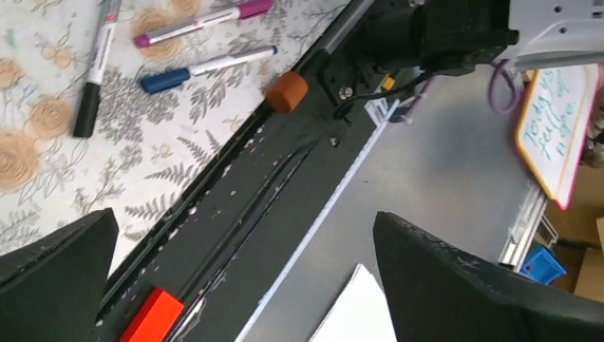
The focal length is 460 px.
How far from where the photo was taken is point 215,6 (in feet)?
1.266

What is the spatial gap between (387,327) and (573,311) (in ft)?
1.754

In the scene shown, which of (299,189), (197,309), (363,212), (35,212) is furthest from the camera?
(363,212)

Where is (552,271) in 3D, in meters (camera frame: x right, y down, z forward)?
(1.454, 0.589, 2.835)

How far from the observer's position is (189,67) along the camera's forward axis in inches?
14.22

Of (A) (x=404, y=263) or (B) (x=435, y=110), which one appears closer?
(A) (x=404, y=263)

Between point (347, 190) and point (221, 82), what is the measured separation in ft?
0.650

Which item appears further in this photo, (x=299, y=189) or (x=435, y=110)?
(x=435, y=110)

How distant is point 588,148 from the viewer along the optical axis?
1.602 meters

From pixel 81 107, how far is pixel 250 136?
161 millimetres

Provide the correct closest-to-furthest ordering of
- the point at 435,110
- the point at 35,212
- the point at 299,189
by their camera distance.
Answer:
the point at 35,212 < the point at 299,189 < the point at 435,110

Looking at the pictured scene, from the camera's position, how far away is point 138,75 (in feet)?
1.113

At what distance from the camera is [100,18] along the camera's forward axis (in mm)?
316

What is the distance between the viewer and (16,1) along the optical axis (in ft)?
0.907

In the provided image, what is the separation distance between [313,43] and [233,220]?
200mm

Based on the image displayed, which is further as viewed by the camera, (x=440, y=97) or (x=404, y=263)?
(x=440, y=97)

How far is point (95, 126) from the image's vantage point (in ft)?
1.045

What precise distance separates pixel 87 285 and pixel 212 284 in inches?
11.34

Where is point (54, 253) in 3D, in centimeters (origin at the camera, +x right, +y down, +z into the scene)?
(-5.6, 1.9, 9.6)

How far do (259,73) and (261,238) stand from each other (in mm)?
155

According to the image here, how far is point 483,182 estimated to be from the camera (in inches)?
29.17

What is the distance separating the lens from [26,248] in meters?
0.100

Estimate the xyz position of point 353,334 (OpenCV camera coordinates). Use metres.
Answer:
(0.057, 0.187, 0.532)
